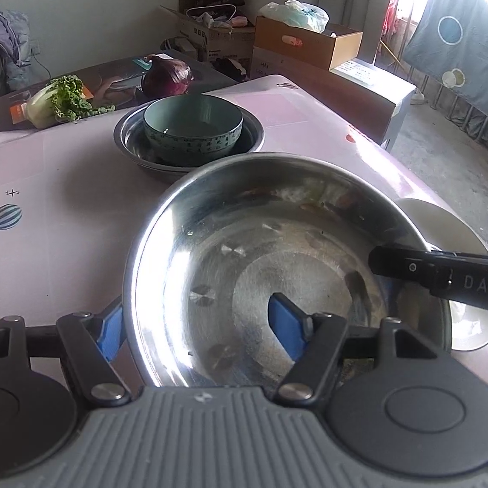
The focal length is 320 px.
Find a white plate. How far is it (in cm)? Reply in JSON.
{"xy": [434, 221], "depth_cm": 30.0}
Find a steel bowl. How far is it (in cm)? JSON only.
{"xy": [250, 227], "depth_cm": 19.6}
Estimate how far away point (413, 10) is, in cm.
164.2
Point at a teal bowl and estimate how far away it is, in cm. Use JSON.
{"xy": [181, 127], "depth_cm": 39.1}
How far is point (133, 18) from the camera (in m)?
1.492
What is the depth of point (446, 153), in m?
1.426
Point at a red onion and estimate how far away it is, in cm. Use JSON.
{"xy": [169, 77], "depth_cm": 55.0}
